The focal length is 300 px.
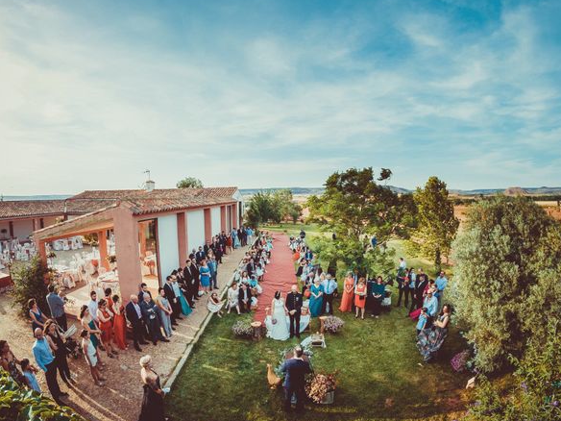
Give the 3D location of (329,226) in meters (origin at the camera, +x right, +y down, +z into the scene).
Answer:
(2.22, 0.74, 13.79)

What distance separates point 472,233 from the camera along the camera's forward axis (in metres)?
6.56

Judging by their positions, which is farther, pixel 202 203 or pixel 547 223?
pixel 202 203

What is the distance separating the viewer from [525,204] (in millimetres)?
6441

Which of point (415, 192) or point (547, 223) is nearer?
point (547, 223)

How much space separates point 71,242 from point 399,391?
23.3m

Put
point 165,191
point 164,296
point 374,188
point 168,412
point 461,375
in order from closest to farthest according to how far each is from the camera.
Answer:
point 168,412 < point 461,375 < point 164,296 < point 374,188 < point 165,191

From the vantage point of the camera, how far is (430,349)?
7.89 meters

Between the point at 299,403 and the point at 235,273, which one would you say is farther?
the point at 235,273

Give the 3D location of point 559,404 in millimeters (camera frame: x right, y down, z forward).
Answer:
(4009, 2785, 4408)

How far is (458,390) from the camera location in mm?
6807

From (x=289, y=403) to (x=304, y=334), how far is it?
11.0ft

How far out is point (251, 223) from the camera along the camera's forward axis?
3275 cm

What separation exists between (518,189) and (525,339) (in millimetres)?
3238

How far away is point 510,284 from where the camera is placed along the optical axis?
6.13m

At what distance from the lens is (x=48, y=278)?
958cm

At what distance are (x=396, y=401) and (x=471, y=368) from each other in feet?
7.11

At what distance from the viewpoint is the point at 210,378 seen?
7.04 m

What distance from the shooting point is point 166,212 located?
12368 millimetres

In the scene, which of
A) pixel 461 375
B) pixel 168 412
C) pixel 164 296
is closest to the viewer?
pixel 168 412

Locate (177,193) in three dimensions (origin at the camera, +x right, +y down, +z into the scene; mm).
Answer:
(-8259, -1332, 23453)

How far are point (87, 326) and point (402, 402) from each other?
7290mm

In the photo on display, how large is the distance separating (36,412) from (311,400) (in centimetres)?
528
